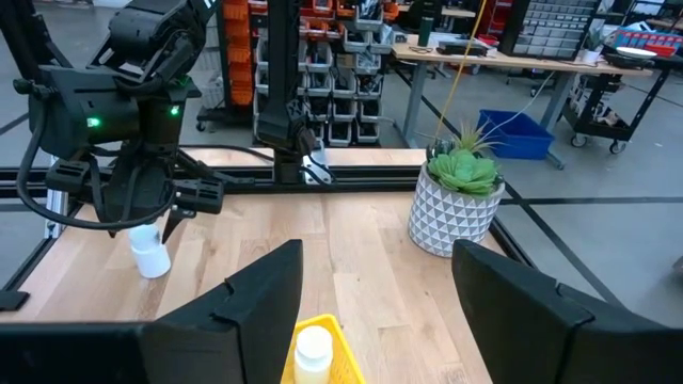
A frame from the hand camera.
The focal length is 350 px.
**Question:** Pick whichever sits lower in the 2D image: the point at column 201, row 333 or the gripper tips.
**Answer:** the point at column 201, row 333

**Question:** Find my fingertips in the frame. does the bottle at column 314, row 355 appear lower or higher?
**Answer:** lower

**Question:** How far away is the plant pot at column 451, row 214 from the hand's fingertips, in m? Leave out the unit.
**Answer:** 0.429

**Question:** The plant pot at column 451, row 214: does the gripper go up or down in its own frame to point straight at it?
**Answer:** down

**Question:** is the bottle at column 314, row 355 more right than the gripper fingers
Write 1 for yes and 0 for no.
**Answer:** 0

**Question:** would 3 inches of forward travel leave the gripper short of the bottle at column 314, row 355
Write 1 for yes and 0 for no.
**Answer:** 1

